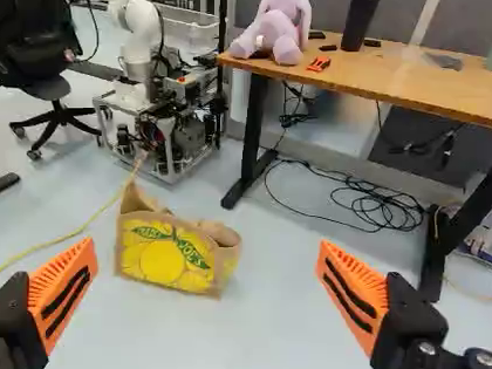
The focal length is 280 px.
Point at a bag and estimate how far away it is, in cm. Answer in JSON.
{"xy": [163, 248], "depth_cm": 100.4}
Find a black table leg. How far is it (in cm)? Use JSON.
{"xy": [248, 169], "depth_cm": 140.8}
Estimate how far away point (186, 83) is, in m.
1.275
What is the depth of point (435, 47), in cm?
109.4
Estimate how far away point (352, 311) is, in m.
0.140
